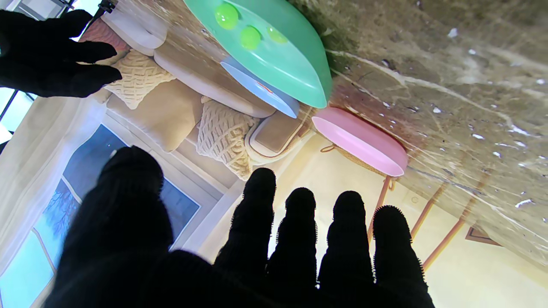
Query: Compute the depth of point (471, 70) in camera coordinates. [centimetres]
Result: 10.6
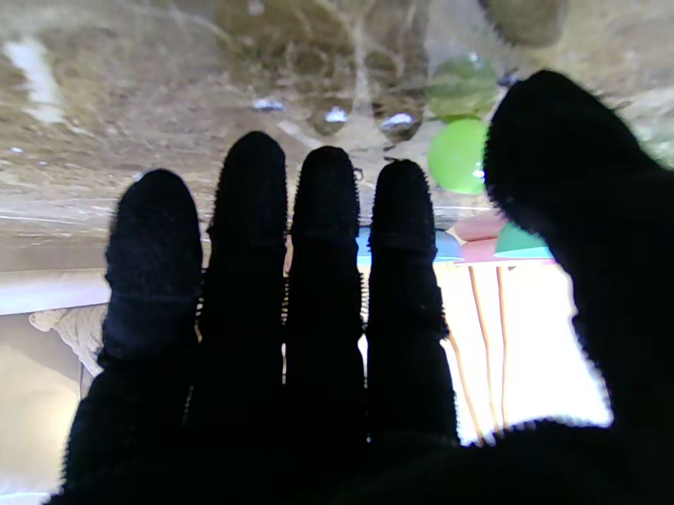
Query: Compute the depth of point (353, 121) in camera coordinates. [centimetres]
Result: 10.5
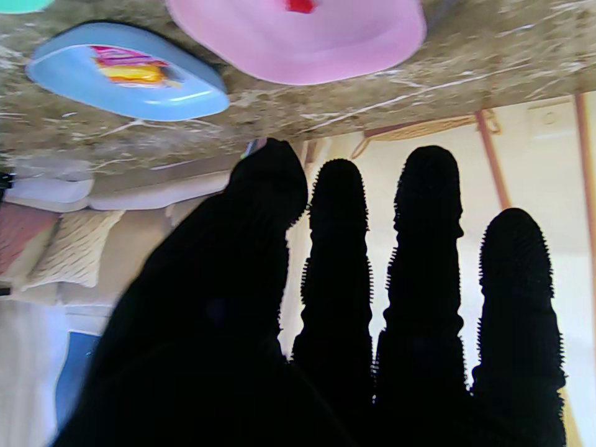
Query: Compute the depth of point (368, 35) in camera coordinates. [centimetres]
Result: 23.0
